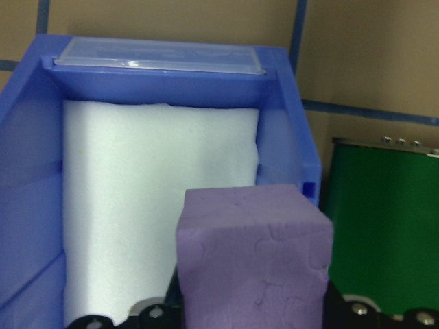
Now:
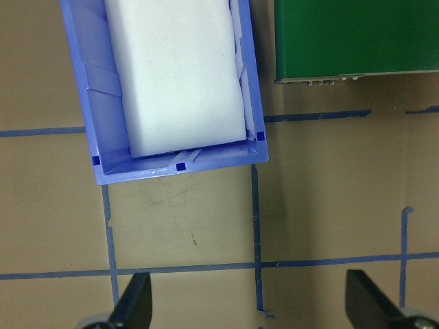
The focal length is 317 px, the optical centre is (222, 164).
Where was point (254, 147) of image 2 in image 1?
out of view
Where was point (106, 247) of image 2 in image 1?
out of view
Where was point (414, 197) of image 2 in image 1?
out of view
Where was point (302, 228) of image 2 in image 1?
out of view
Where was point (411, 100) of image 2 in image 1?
out of view
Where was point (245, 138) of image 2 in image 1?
out of view
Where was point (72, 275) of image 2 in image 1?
out of view
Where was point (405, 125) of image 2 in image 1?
out of view
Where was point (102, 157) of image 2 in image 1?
out of view
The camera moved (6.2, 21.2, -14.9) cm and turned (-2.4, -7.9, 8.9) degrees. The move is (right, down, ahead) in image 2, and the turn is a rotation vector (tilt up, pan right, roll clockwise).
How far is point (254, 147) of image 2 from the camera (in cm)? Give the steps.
Same point in image 1: out of view, so can't triangulate
Depth ≈ 38.1 cm
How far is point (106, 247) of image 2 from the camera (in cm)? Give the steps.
Same point in image 1: out of view, so can't triangulate
Depth ≈ 52.4 cm
